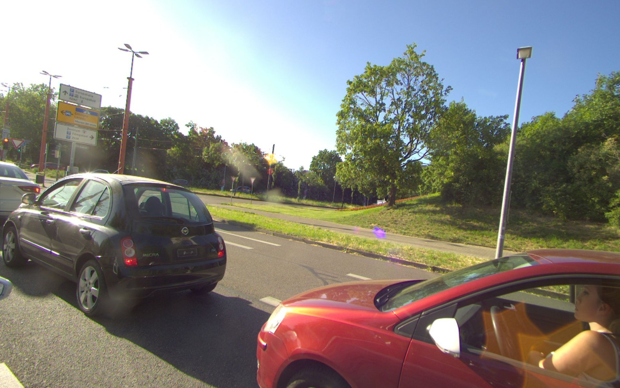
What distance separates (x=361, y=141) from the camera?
66.4 ft

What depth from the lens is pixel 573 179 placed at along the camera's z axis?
18193 mm

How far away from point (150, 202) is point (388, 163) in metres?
21.0

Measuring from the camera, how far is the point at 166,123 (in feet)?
237

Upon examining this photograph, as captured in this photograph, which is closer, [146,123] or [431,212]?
[431,212]

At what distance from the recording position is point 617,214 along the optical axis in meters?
14.7

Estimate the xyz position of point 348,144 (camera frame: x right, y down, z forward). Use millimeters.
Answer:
(2865, -4309, 24599)

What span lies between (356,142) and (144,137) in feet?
179

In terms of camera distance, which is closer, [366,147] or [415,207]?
[366,147]

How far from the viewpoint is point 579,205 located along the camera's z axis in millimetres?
16667

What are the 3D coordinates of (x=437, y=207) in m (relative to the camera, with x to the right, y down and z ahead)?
(8.53, 0.34, 21.62)

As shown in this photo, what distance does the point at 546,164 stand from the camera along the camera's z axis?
18850 millimetres

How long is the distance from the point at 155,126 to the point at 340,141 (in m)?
62.7

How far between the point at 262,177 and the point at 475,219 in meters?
65.4

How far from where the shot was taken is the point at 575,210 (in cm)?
1656

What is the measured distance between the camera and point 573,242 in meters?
14.3

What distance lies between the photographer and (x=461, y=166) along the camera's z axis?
2261cm

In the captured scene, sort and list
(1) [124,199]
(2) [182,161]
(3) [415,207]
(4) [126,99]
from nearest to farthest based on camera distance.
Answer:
(1) [124,199]
(3) [415,207]
(4) [126,99]
(2) [182,161]

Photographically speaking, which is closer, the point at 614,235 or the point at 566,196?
the point at 614,235

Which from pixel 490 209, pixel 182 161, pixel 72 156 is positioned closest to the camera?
pixel 490 209

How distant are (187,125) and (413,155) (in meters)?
63.3

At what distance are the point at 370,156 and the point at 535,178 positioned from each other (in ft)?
33.0

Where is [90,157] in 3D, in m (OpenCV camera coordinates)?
(-45.40, -8.91, 65.38)
